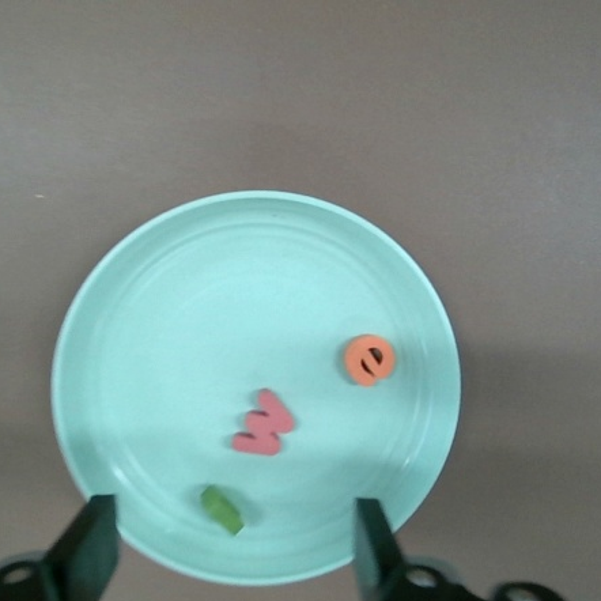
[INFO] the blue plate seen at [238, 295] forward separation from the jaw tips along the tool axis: 0.114 m
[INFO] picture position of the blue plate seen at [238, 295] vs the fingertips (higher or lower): Higher
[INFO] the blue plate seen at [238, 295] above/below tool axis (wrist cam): Up: 0.064 m
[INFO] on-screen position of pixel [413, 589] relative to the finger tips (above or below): Below
